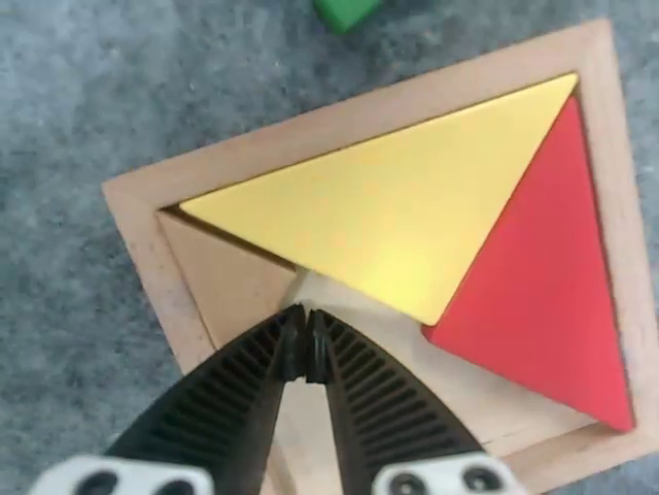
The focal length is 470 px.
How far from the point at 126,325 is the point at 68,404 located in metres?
0.028

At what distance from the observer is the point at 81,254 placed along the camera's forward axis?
0.120 meters

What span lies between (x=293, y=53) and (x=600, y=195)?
8.9 cm

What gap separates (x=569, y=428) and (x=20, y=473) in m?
0.165

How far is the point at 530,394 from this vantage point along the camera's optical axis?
0.145 metres

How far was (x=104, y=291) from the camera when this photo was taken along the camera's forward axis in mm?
123

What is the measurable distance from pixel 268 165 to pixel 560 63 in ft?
0.252

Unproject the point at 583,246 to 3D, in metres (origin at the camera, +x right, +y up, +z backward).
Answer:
(0.070, -0.001, -0.127)

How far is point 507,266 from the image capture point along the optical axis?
4.94 inches

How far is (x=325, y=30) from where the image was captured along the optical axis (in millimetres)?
116

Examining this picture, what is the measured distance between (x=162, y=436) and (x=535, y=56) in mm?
119

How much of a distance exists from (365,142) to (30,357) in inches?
4.08

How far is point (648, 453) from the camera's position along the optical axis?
0.486 feet

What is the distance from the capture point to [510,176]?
0.120 m

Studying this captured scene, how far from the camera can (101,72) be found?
11.3 cm

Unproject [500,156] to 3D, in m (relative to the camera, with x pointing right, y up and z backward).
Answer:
(0.044, 0.022, -0.119)

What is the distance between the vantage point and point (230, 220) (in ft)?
0.376

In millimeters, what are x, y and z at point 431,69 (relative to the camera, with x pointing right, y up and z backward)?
(27, 45, -121)
